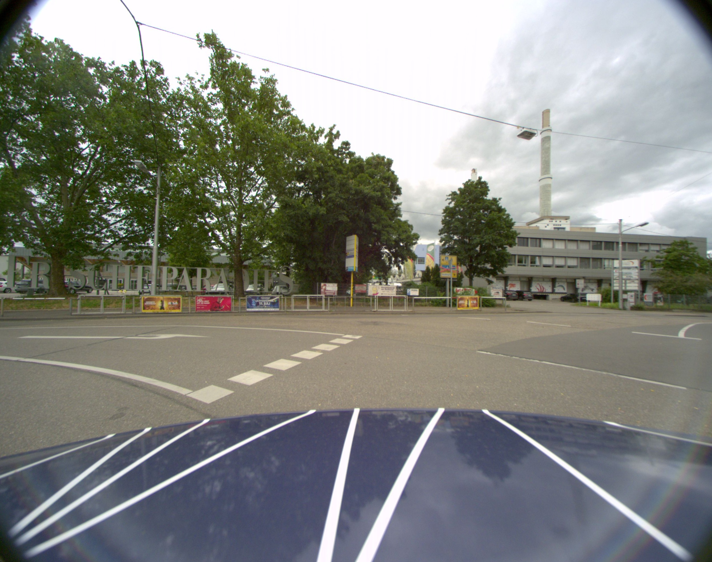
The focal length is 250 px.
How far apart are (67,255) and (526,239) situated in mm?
57611

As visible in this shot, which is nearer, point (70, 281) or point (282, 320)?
point (282, 320)

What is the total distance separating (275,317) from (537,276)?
5050 cm

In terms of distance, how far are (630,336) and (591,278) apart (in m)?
53.3

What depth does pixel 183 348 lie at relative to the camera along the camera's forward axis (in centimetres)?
625

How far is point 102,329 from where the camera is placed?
8946 mm

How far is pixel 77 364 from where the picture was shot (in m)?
5.01

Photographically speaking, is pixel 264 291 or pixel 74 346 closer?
pixel 74 346

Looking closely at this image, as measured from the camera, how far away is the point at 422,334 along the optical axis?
8.45 m

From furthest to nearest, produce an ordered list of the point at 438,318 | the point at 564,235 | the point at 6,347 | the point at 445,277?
the point at 564,235, the point at 445,277, the point at 438,318, the point at 6,347

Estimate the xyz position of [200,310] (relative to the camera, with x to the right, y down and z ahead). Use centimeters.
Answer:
(-875, 147, 1393)

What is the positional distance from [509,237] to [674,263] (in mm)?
28682

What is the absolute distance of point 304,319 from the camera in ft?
42.1

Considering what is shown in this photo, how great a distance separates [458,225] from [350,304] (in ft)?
37.1

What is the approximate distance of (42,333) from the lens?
26.7ft

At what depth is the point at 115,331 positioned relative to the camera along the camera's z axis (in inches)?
335

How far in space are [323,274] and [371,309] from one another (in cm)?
477

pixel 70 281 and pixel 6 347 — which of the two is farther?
pixel 70 281

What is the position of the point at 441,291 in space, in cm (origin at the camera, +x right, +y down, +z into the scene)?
(697, 61, 2081)

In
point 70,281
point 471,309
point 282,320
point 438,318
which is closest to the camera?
point 282,320

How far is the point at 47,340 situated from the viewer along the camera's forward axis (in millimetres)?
7030

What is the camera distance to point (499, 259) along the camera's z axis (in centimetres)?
2120

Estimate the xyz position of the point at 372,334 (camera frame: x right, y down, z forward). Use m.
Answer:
(0.51, 1.71, 8.51)
